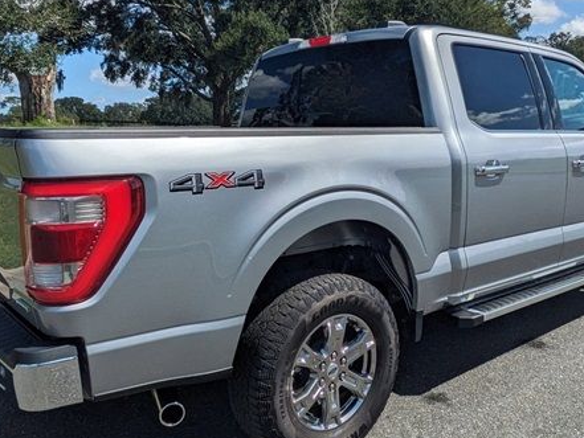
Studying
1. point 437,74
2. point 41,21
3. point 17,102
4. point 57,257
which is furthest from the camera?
point 17,102

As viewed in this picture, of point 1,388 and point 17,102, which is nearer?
point 1,388

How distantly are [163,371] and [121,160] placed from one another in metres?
0.78

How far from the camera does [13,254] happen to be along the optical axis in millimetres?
2224

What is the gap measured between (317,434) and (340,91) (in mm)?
1940

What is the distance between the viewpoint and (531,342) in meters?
4.05

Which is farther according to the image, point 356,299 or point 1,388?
point 356,299

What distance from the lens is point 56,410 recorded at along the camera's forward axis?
321cm

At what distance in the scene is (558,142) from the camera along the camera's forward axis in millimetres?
3746

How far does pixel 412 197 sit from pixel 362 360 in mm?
803

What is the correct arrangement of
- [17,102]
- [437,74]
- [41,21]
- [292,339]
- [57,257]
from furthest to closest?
[17,102] > [41,21] > [437,74] > [292,339] > [57,257]

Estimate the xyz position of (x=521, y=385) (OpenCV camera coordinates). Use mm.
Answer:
(1294, 938, 3401)

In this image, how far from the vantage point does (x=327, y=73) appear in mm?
3627

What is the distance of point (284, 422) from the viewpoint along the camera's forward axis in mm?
2485

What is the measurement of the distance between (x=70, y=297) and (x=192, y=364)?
520 millimetres

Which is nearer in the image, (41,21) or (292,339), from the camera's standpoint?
(292,339)

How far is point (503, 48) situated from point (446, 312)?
5.58ft

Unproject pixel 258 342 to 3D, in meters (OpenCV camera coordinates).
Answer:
(-0.13, 0.48, 2.41)

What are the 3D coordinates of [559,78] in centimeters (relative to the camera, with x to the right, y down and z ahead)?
(186, -97, 405)

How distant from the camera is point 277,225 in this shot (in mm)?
2375

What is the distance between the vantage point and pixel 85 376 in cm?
209

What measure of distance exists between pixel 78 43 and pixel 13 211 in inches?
1101

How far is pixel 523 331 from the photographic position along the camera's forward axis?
4242 millimetres
